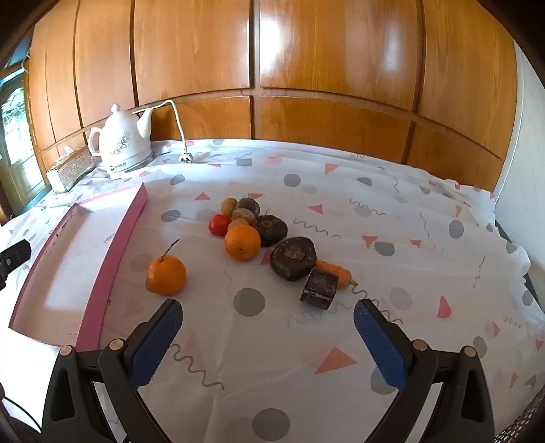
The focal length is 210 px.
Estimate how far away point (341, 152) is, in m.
0.440
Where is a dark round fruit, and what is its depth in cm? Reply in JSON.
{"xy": [294, 256], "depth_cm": 20.8}
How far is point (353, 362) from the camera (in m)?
0.143
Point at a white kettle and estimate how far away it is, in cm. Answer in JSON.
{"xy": [123, 140], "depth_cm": 38.3}
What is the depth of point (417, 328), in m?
0.161
